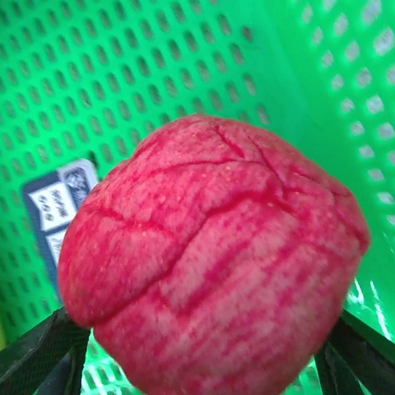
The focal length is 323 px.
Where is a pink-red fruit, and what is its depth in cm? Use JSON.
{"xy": [207, 255], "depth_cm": 6.4}
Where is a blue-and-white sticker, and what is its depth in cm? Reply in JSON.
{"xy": [58, 202], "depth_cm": 13.2}
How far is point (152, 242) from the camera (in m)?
0.065
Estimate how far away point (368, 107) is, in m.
0.083
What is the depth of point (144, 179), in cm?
7.2
